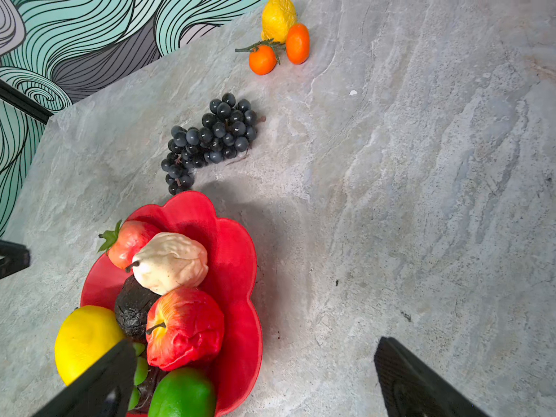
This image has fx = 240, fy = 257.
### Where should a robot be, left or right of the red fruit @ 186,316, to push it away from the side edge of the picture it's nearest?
Left.

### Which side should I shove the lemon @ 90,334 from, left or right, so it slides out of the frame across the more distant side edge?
Left.

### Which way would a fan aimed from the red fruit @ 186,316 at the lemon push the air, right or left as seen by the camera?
Left.

